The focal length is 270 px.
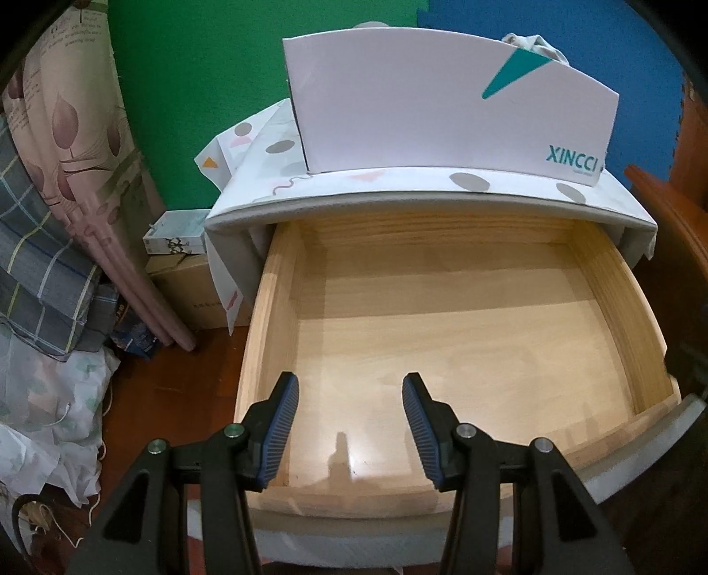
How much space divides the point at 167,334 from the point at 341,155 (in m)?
0.623

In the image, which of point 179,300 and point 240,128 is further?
point 179,300

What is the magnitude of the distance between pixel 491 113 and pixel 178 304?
0.652 metres

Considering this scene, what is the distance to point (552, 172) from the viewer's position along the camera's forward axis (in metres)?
0.162

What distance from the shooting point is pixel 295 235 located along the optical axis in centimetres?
26.8

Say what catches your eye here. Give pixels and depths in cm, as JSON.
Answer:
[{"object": "drawer", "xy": [465, 336], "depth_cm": 23.4}, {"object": "white box", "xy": [443, 111], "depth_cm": 14.0}]

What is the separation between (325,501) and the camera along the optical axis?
0.114 m

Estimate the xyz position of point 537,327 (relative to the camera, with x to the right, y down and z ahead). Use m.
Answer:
(0.191, 0.023, 0.228)

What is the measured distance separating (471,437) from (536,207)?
0.557 ft

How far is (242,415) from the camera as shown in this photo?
0.475 feet

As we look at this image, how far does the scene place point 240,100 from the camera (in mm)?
374

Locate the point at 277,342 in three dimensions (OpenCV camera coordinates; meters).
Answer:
(-0.054, 0.029, 0.200)

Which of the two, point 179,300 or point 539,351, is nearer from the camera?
point 539,351

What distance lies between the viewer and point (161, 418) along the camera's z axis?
505mm

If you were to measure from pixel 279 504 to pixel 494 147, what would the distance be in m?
0.269

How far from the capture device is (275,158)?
0.691ft

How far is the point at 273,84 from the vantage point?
35.9 cm

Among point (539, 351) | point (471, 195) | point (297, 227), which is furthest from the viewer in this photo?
point (297, 227)
